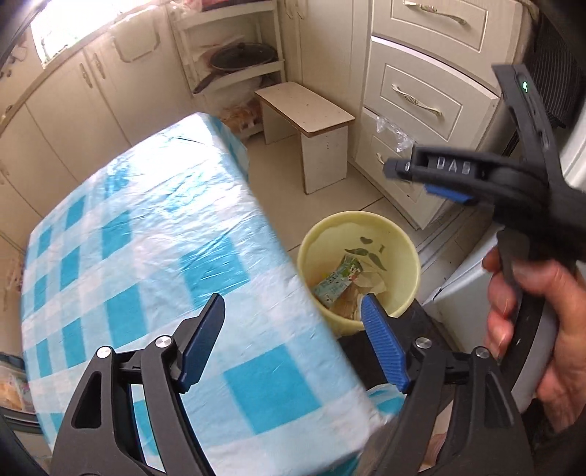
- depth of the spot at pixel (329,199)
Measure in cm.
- Approximately 74.9 cm
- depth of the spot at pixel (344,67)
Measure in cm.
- Approximately 50.0 cm
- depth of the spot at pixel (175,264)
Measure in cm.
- Approximately 19.4 cm
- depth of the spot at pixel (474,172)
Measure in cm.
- Approximately 8.2 cm
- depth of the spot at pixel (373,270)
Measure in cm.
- Approximately 51.3 cm
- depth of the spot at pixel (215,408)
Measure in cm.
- Approximately 12.7 cm
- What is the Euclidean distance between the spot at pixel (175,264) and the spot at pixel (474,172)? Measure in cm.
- Approximately 23.9 cm
